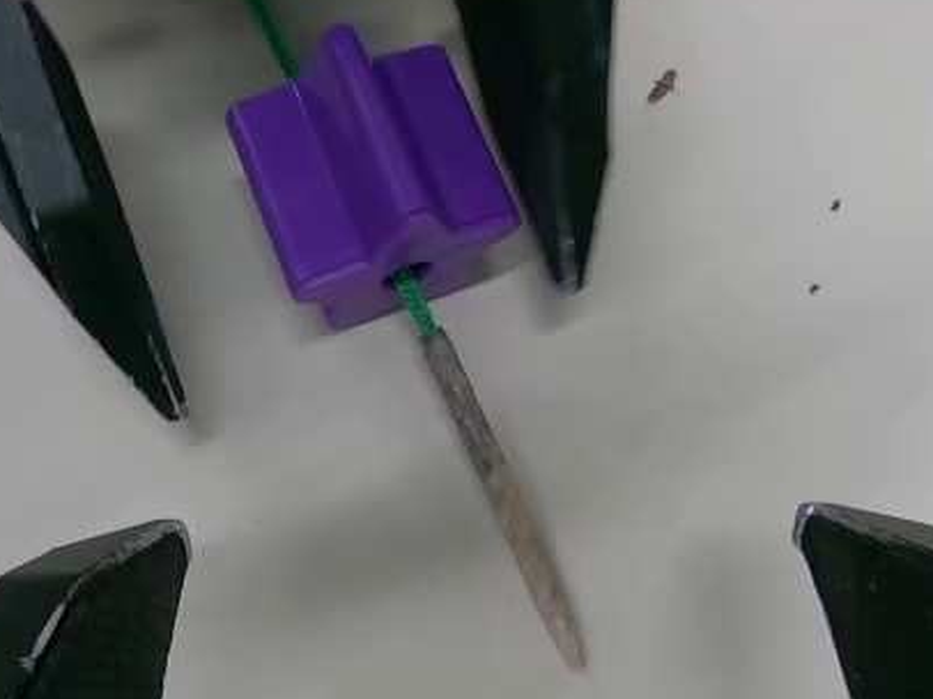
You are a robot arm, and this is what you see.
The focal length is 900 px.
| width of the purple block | 0.03m. |
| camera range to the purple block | 0.12m. |
